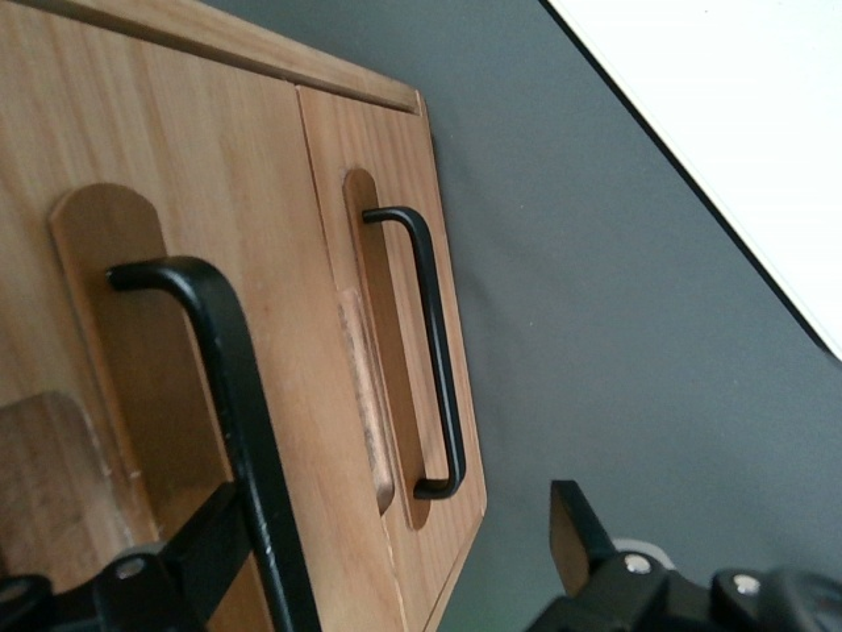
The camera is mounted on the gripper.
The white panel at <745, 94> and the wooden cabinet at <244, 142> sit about 0.291 metres from each other.
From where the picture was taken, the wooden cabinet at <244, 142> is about 0.190 metres away.
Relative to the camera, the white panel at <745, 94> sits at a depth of 0.302 metres.
